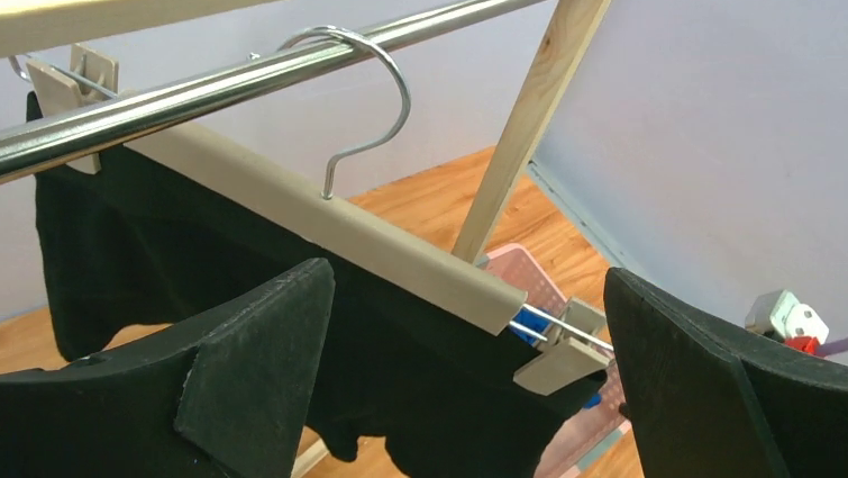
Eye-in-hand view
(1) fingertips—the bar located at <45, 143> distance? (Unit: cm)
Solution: It measures 10.7 centimetres.
